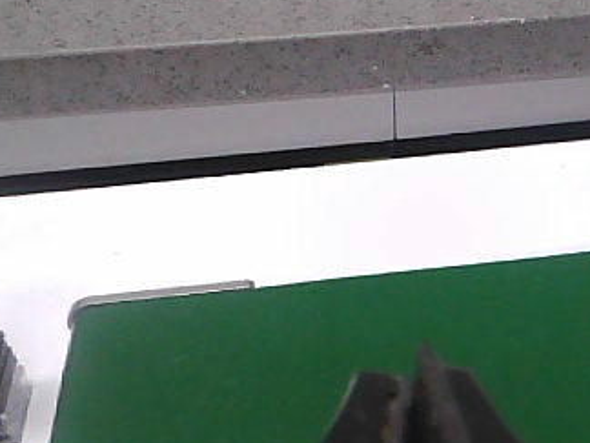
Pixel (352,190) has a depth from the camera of 553 mm.
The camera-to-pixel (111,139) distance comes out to 563 mm.
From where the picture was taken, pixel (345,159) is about 579 mm away.
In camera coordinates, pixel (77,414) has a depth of 364 mm.
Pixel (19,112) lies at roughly 540 mm from the camera.
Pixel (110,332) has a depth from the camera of 394 mm.
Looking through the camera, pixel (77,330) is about 397 mm away.
